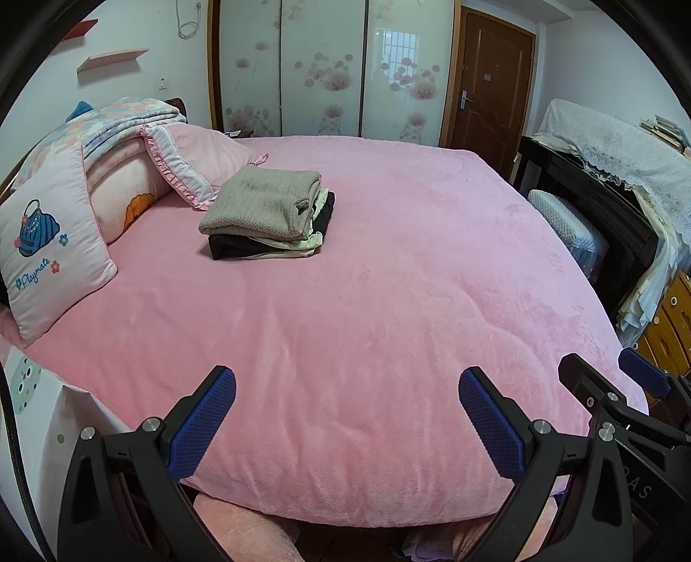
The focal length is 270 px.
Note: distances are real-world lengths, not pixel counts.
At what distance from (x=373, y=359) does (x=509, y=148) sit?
317.6cm

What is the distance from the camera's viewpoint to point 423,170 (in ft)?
3.30

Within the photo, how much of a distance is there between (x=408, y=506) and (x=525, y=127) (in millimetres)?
3354

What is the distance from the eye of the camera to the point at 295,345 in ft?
1.27

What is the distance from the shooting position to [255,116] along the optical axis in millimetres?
1898

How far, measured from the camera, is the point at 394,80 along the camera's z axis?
158.7 cm

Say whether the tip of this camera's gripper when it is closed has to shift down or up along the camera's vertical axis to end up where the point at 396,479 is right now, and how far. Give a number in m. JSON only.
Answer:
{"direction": "down", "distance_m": 0.182}

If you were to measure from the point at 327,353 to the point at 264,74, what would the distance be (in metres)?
2.39

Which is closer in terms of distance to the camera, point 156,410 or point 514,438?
point 514,438

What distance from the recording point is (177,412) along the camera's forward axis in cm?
7.1

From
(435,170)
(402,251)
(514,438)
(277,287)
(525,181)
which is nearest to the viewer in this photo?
(514,438)

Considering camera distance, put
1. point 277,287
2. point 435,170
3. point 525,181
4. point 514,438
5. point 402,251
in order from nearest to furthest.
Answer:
point 514,438
point 277,287
point 402,251
point 435,170
point 525,181

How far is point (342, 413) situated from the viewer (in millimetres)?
312

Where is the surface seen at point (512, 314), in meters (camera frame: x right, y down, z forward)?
(0.321, 0.039, 0.435)

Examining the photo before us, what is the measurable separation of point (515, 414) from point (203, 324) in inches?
17.67

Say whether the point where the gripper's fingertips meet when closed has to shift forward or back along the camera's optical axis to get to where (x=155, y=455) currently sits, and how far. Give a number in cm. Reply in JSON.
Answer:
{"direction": "back", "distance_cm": 8.0}

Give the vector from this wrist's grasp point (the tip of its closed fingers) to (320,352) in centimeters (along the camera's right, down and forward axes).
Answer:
(-3.5, 5.1, 24.8)

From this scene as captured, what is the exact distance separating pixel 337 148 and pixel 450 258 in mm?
977

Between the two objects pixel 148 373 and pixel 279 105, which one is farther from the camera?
pixel 279 105

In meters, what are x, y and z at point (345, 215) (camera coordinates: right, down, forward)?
(0.003, -0.203, 0.674)

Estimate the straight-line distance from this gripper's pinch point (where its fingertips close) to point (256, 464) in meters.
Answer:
0.24

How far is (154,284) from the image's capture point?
1.528 ft

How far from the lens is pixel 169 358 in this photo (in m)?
0.35

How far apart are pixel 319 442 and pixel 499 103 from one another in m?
3.24

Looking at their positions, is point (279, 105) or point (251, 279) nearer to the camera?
point (251, 279)

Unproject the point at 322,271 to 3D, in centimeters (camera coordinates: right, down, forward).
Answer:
(-4.2, -4.2, 50.6)

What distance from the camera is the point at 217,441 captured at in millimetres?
272
